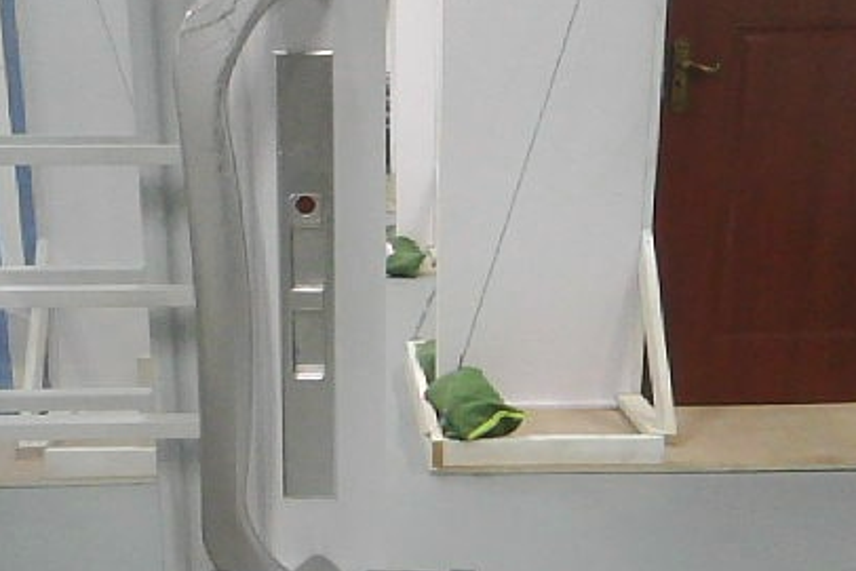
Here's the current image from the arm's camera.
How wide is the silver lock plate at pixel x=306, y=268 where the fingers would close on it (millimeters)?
24 millimeters.

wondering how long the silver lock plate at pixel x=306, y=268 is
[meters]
0.209 meters.

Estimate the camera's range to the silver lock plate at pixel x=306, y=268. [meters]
0.484 meters.

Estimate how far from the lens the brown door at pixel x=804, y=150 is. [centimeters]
299.6 centimeters.

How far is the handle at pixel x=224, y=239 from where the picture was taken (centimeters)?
46.3 centimeters.

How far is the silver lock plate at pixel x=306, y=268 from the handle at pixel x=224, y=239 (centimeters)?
4.3 centimeters.

